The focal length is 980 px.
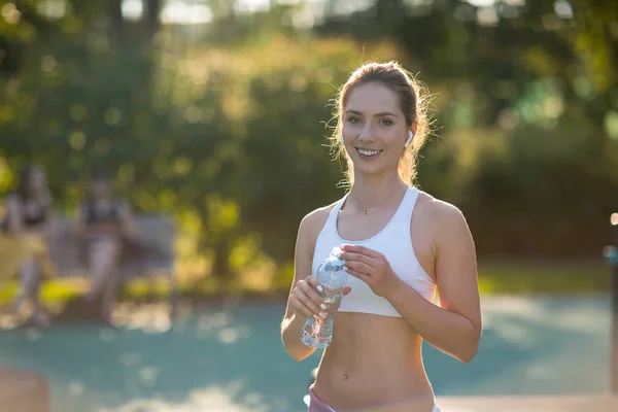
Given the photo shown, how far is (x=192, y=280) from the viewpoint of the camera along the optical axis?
14.0m

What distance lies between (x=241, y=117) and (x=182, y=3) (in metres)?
8.71

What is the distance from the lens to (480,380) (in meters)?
8.46

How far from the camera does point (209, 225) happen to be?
13461 millimetres

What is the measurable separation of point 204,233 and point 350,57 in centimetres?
332

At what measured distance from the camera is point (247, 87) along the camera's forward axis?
13688 millimetres

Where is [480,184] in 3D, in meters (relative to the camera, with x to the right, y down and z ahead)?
(3.24, -0.40, 18.47)

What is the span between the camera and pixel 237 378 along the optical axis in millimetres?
8453

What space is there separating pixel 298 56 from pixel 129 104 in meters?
2.57

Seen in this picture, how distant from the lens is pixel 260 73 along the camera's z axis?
1376cm

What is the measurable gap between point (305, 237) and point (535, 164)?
1599 cm

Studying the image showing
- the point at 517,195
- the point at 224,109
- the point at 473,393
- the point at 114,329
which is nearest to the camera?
the point at 473,393

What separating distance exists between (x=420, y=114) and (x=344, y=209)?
15.3 inches

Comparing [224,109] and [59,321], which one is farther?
[224,109]

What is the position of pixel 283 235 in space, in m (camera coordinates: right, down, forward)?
(-0.35, 0.40, 13.48)

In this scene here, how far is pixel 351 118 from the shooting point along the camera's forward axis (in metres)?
2.98

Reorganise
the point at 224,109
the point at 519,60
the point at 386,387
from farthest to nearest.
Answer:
the point at 519,60 > the point at 224,109 > the point at 386,387

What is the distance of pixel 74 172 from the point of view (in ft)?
42.9

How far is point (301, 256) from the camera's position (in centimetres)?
310

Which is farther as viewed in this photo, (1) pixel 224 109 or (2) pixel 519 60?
(2) pixel 519 60

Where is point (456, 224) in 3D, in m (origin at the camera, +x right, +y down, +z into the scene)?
(0.43, 0.05, 2.83)

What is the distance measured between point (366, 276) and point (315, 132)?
35.8 feet

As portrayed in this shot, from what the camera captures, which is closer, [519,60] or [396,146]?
[396,146]
